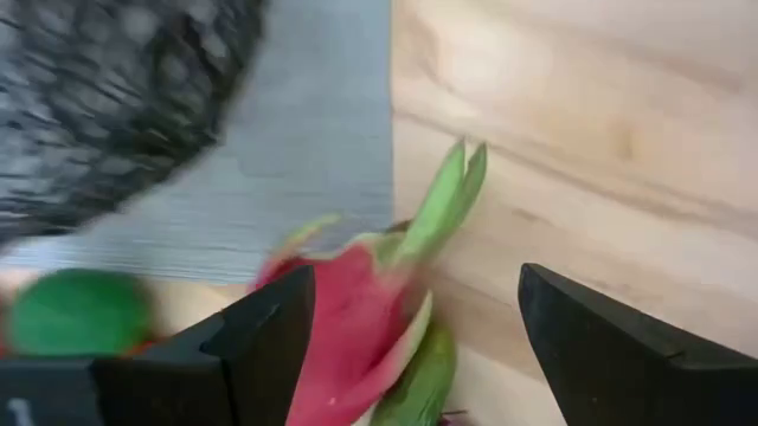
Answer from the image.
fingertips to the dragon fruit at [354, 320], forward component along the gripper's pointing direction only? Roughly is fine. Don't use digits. five centimetres
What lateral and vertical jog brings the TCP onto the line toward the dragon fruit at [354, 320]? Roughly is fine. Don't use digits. left by two centimetres, down by five centimetres
